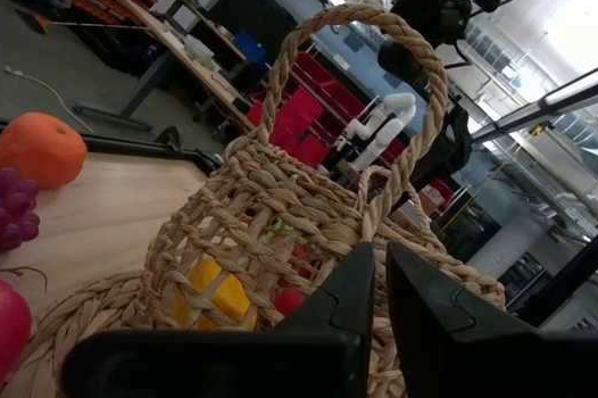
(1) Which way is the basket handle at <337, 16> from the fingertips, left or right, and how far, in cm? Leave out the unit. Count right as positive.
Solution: -1.9
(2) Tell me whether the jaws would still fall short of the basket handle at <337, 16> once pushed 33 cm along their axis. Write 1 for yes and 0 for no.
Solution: 0
